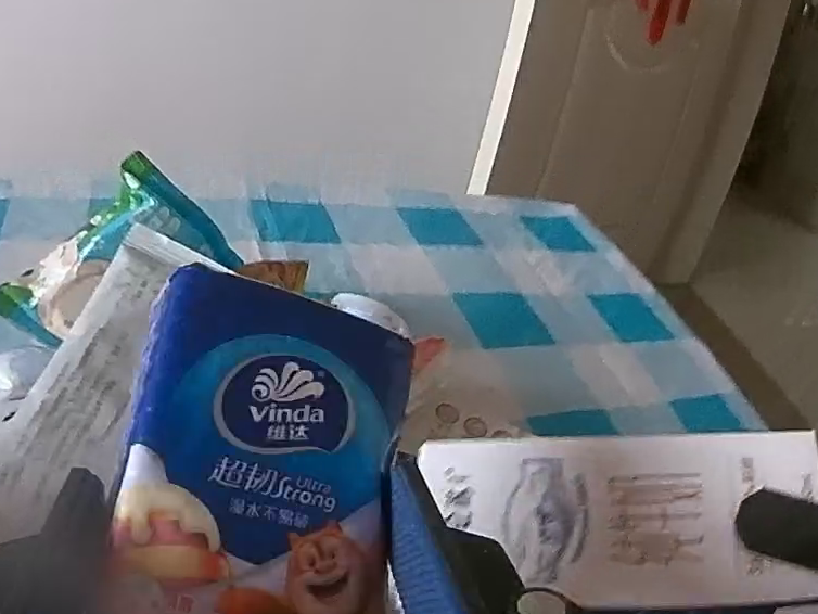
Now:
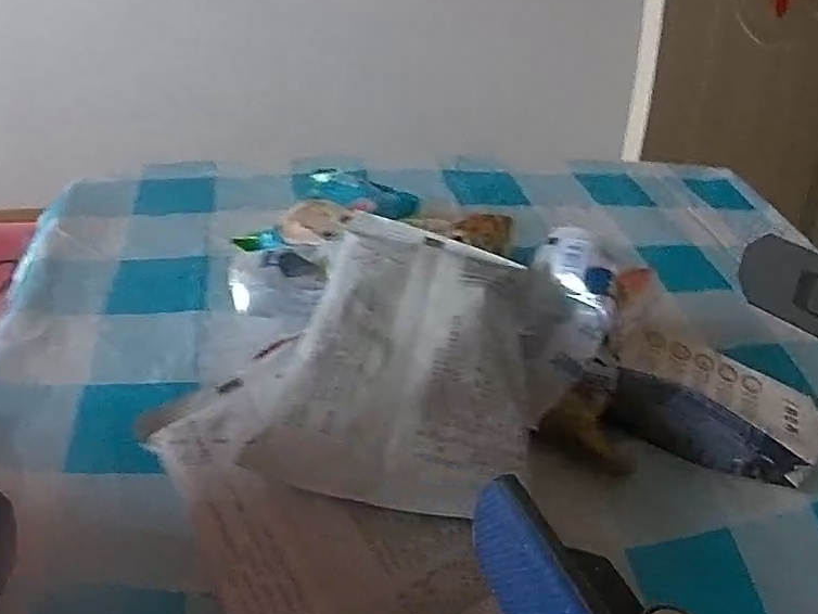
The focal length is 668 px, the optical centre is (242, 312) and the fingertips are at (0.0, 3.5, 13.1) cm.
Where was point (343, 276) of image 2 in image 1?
[96, 309]
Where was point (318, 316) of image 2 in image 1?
[56, 358]
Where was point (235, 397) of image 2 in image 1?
out of view
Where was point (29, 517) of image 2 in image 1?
out of view
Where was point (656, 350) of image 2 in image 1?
[447, 427]
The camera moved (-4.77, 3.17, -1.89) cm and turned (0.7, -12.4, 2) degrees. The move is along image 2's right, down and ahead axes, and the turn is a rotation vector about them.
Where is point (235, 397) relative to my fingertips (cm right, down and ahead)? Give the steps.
In image 1: out of view, so can't triangulate
Depth ~ 26.4 cm
Right of the camera = (x - centre x) * depth / focal length = (235 - 242) * 26.4 / 668 = -0.3 cm
Down from the camera = (y - centre y) * depth / focal length = (397 - 312) * 26.4 / 668 = 3.4 cm
Offset = (right, down, depth) - fingertips = (-0.3, 3.4, 26.4) - (0.0, 3.5, 13.1) = (-0.3, -0.1, 13.3) cm
Between the fingers? no
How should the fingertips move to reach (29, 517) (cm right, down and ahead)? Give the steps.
In image 1: out of view, so can't triangulate
Depth ~ 25.4 cm
Right of the camera ~ -8.7 cm
Down from the camera ~ 8.4 cm
Offset = (right, down, depth) - fingertips = (-8.7, 8.4, 25.4) - (0.0, 3.5, 13.1) = (-8.7, 4.9, 12.3) cm
Between the fingers? no
